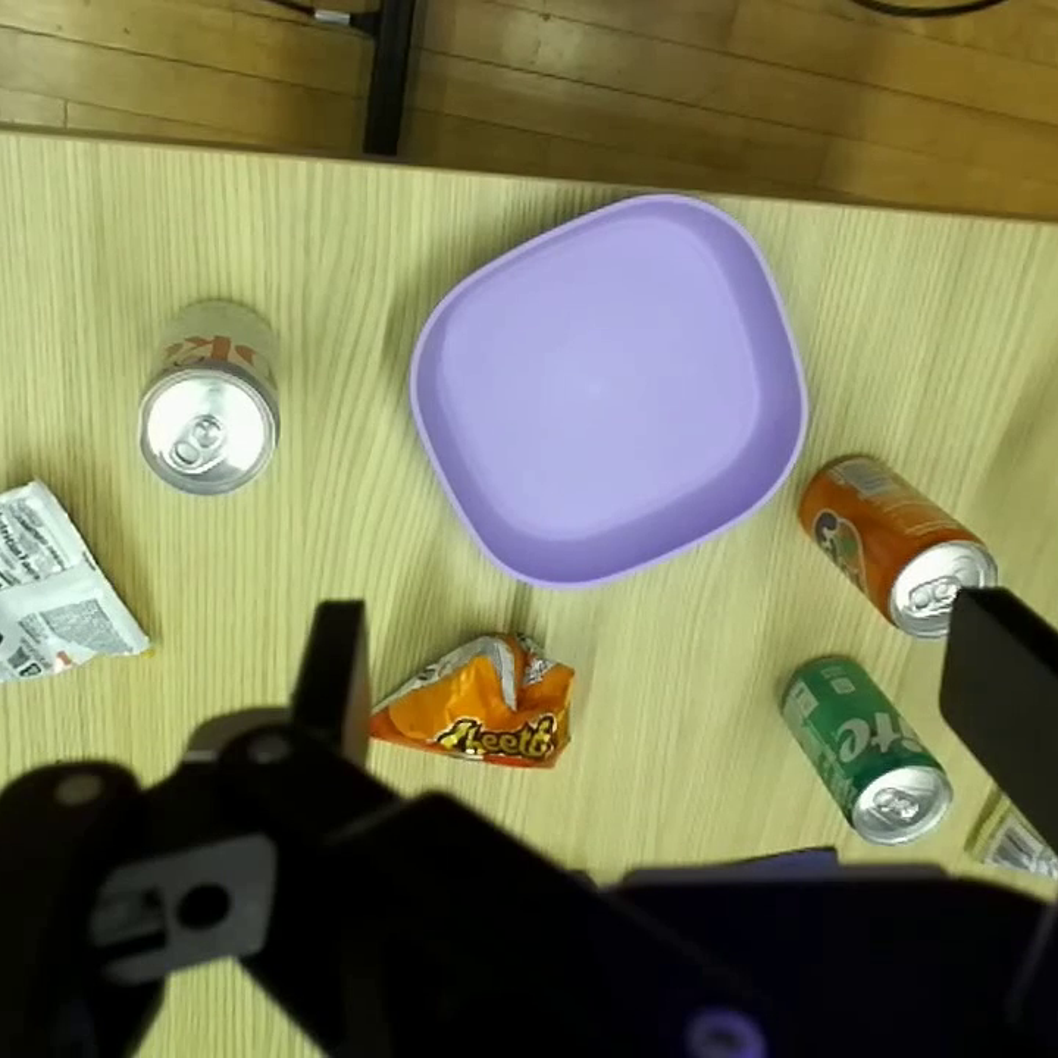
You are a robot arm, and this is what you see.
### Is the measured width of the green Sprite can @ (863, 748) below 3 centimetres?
no

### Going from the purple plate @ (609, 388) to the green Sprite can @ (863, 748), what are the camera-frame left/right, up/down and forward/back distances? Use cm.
13.7 centimetres to the right, 18.7 centimetres down and 2.2 centimetres forward

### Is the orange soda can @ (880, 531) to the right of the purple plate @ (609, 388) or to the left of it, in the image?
right

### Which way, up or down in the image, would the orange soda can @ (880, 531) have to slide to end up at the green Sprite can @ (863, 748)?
down

